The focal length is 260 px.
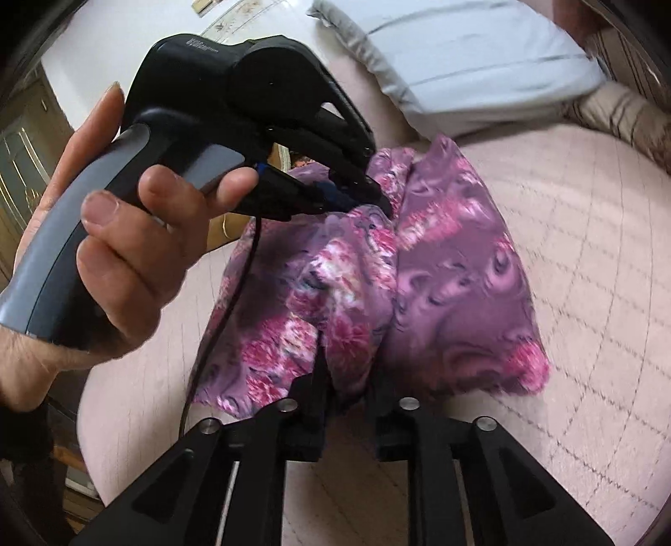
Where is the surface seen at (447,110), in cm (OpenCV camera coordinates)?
(12.5, -20.3, 22.9)

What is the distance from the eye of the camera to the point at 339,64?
0.38 m

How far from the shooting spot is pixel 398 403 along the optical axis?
0.261 ft

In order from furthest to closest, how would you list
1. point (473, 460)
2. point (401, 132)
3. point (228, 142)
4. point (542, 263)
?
point (401, 132)
point (542, 263)
point (228, 142)
point (473, 460)

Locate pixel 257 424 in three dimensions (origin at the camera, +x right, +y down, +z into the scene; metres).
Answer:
(-0.025, 0.041, 0.068)

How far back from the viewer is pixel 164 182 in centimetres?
6.8

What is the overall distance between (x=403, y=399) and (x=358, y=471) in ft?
0.20

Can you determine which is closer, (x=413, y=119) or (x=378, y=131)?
(x=413, y=119)

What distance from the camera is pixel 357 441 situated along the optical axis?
118mm

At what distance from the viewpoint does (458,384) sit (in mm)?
104

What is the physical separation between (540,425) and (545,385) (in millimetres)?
21

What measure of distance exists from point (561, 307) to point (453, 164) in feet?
0.47

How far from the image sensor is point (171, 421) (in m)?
0.18

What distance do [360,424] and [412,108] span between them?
32.6 cm

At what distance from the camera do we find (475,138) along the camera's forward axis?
0.910 feet

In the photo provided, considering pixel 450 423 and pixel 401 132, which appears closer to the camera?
pixel 450 423

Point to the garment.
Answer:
(440,269)

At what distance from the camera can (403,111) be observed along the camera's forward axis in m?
0.27
